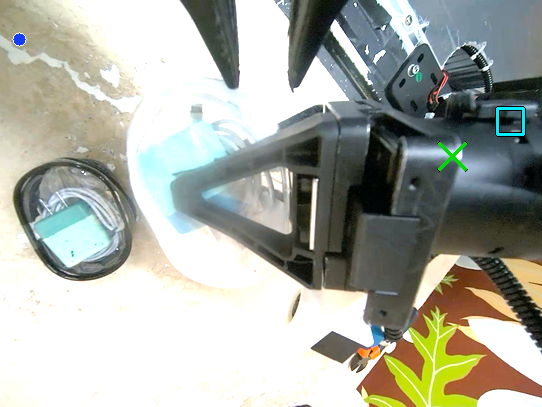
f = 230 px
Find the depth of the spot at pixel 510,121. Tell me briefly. Its depth is about 0.084 m.
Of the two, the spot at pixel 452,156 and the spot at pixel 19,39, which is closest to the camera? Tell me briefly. Should be the spot at pixel 452,156.
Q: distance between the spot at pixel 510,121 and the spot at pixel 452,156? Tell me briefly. Close to 0.054 m.
